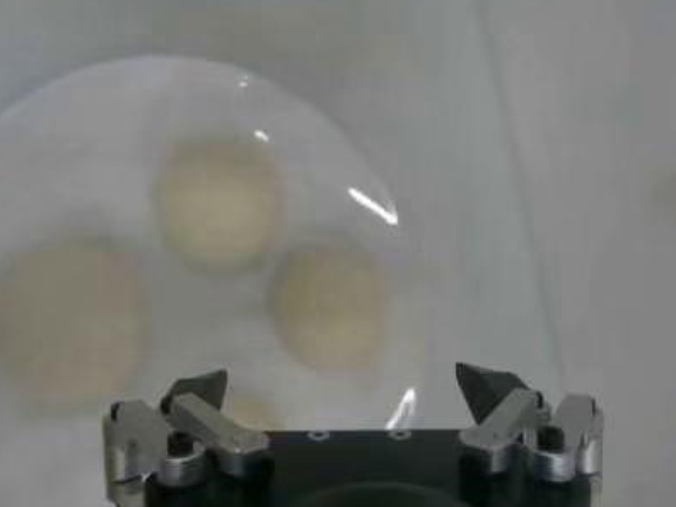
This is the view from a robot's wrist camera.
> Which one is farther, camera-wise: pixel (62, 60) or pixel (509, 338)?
pixel (509, 338)
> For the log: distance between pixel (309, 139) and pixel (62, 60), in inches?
6.3 inches
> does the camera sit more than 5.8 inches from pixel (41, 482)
yes
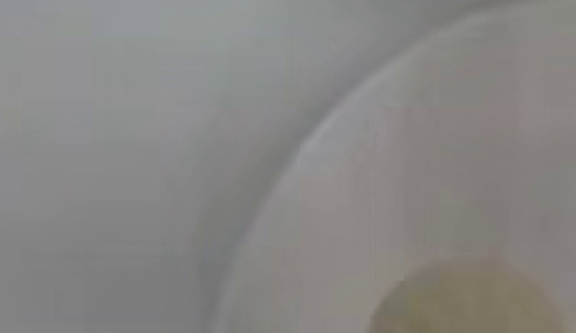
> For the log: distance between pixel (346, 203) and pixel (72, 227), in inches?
4.0 inches
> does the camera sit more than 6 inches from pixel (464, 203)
yes
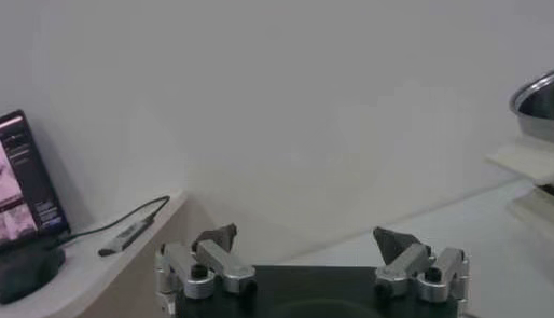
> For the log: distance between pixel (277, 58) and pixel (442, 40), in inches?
11.1 inches
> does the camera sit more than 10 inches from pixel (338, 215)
yes
